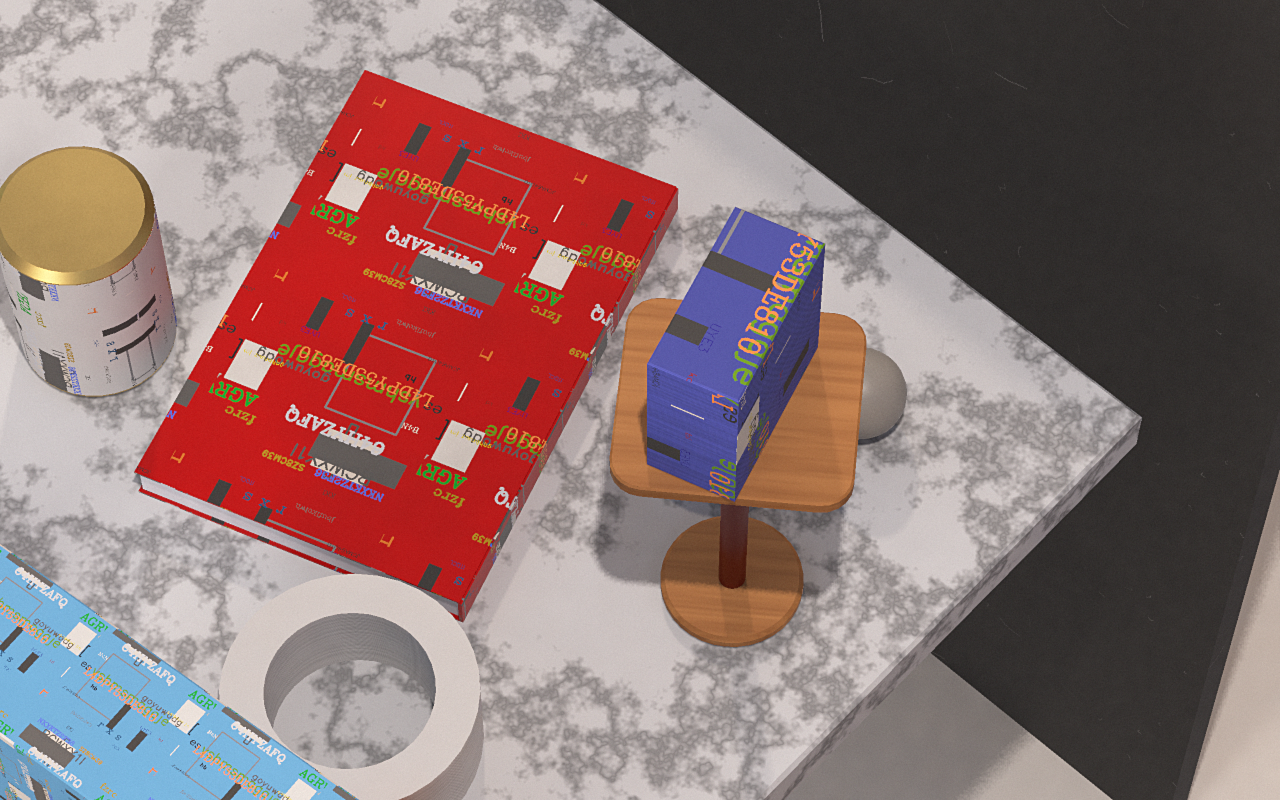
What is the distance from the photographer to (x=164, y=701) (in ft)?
5.109

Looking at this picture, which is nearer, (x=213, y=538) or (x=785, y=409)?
(x=785, y=409)

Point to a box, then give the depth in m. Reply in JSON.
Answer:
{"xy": [734, 353], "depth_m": 1.660}

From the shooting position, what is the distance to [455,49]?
2045 mm

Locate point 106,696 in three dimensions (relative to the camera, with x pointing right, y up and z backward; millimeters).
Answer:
(-201, -112, -1558)

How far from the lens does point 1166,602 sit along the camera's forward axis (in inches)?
92.52

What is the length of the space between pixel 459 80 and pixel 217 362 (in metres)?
0.204

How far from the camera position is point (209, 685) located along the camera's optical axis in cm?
187.4

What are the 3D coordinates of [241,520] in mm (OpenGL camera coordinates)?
(-184, -56, -1905)

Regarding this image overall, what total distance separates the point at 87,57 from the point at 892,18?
1.345 ft

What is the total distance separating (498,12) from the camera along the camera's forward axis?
2.056m

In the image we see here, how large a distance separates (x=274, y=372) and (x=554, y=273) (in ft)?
0.462

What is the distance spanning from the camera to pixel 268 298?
1952mm

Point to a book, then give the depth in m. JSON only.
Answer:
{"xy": [409, 342], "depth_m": 1.940}

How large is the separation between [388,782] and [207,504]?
18.4cm

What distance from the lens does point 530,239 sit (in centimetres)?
196.7

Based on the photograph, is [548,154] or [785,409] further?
[548,154]

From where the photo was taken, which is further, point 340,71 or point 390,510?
point 340,71

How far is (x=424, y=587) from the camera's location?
1877 millimetres
